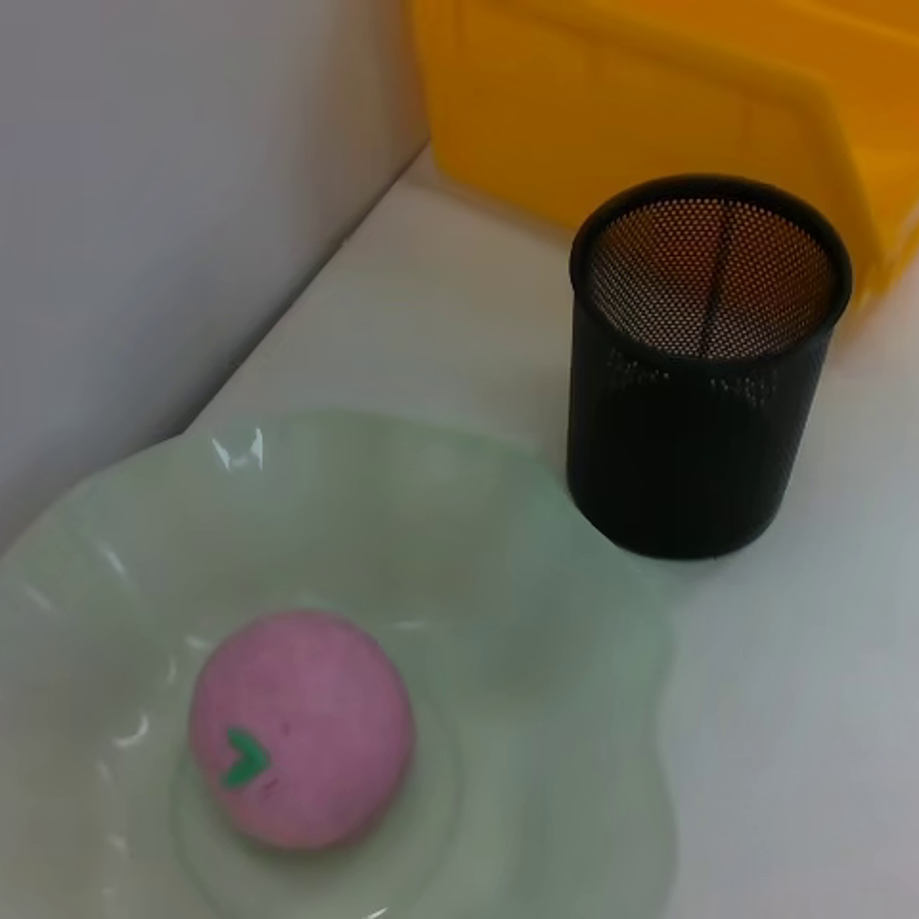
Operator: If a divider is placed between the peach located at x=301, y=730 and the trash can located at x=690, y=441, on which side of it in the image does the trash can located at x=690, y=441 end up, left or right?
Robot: right
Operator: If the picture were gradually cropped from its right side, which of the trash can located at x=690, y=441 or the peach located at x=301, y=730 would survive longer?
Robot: the peach
